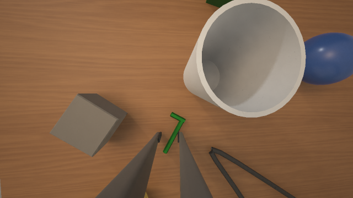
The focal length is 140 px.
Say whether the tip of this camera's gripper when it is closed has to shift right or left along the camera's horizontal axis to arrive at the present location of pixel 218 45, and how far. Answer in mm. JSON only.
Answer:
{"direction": "right", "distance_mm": 47}

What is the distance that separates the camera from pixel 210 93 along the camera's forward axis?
77 mm

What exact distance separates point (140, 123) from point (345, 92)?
0.936 feet

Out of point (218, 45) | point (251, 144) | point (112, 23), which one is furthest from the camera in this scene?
point (251, 144)

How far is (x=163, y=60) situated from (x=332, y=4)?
242mm

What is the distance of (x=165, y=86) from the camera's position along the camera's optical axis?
0.542 feet

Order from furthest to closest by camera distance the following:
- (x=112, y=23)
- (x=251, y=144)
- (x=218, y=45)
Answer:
1. (x=251, y=144)
2. (x=112, y=23)
3. (x=218, y=45)

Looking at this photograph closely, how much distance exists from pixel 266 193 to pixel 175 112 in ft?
0.55

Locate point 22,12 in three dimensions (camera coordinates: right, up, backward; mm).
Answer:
(-156, 88, -143)

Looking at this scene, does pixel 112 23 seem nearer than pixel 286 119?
Yes

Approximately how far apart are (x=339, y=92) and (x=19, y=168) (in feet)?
1.33

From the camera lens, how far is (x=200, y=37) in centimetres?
7.5

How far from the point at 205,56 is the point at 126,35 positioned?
0.297ft

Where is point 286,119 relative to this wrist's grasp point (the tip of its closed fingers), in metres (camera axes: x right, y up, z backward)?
(0.156, 0.013, -0.024)

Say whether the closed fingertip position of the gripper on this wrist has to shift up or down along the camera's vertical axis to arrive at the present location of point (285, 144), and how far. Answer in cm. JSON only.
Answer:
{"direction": "down", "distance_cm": 2.2}

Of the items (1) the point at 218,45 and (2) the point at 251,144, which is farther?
(2) the point at 251,144

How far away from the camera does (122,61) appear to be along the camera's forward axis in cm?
15.8

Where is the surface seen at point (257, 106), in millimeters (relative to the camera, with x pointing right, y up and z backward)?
(52, -5, -90)

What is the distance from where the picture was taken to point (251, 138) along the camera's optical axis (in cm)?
18.3

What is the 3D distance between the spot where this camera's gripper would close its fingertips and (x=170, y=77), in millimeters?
66

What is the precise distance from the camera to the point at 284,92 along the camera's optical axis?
8.7 centimetres

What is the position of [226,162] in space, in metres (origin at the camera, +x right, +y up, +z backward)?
(0.064, -0.082, -0.180)

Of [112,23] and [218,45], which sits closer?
[218,45]

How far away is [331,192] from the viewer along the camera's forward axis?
0.20m

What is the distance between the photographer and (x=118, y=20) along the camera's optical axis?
15.5cm

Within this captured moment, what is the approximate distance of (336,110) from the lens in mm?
199

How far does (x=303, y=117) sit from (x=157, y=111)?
19.9cm
